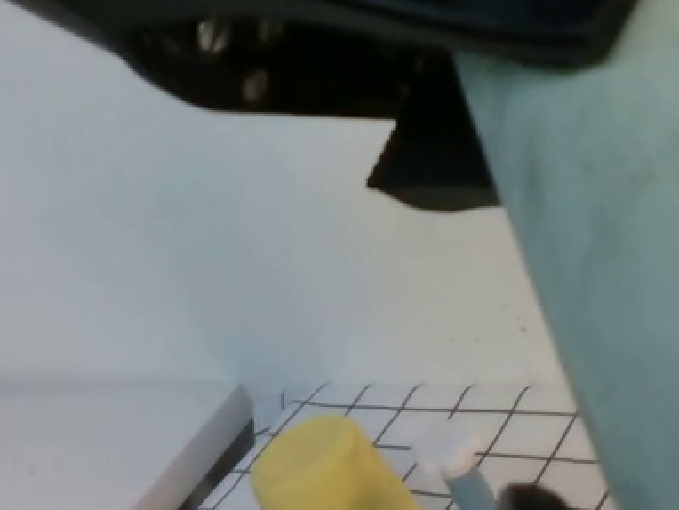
What's the range from the camera to pixel x=205, y=116? Reply in plain English.
The camera depth at pixel x=205, y=116 is 723 mm.

which of pixel x=102, y=288 and pixel x=528, y=103 does the camera see from farther away
Reply in plain English.
In terms of distance to the camera, between pixel x=102, y=288 and pixel x=528, y=103 the larger belongs to pixel x=102, y=288.

Looking at this photo, is pixel x=4, y=404 or pixel x=397, y=420 farther from where the picture was taken? Reply in plain English.
Of pixel x=4, y=404 and pixel x=397, y=420, the one farther from the camera is pixel x=4, y=404.

Along the viewing direction, how far away is pixel x=603, y=130? Reply in plain English.
From the lens, pixel x=603, y=130 is about 96 mm away.

distance camera pixel x=500, y=457
Reply in plain English.
The depth of pixel x=500, y=457 is 677 mm.

Calculate the distance from pixel x=397, y=420 to pixel x=603, y=130. Reply in plain English.
Pixel x=397, y=420 and pixel x=603, y=130 are 680 mm apart.

